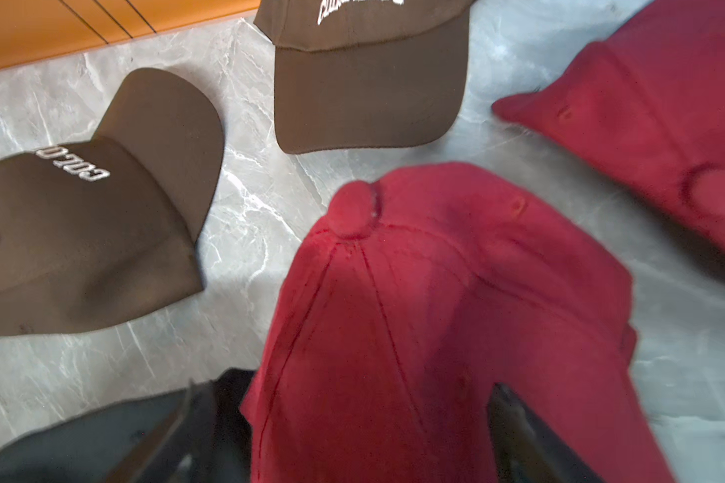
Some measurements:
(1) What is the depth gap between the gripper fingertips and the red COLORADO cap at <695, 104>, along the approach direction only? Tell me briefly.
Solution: 5.6cm from the fingertips.
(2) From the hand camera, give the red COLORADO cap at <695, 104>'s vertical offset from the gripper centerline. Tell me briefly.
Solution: 6.8cm up relative to the gripper axis.
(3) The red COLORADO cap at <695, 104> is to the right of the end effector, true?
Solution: Yep
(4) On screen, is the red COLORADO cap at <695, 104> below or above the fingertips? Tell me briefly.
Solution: The red COLORADO cap at <695, 104> appears above the fingertips in the image.
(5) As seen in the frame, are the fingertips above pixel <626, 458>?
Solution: Yep.
